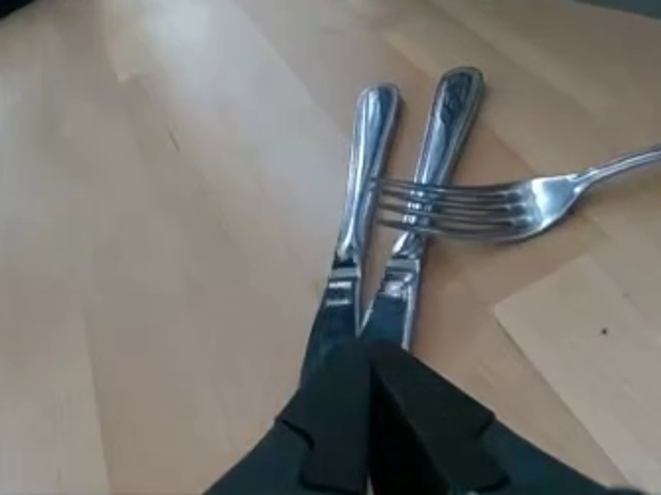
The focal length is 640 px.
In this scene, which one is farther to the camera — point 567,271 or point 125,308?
point 125,308

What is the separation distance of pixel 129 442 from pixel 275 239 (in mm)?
98

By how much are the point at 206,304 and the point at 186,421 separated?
52 millimetres

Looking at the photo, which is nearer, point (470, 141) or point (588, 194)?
point (588, 194)

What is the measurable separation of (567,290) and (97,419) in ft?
0.566

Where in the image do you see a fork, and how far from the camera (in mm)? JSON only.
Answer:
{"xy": [602, 172], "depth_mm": 227}

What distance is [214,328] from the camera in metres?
0.247

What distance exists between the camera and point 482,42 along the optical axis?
311 millimetres

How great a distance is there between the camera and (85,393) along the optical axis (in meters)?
0.247

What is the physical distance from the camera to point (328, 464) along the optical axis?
64 millimetres

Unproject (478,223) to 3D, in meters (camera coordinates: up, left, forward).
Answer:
(0.008, -0.053, 0.235)

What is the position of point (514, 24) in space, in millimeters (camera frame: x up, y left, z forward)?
(105, -87, 312)

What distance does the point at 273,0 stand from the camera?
1.377ft

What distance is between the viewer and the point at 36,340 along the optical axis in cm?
27.8

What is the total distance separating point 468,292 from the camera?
0.219 metres

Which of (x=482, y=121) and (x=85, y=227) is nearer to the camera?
(x=482, y=121)

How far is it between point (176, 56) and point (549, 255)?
29.2cm

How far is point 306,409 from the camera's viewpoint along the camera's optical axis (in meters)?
0.077
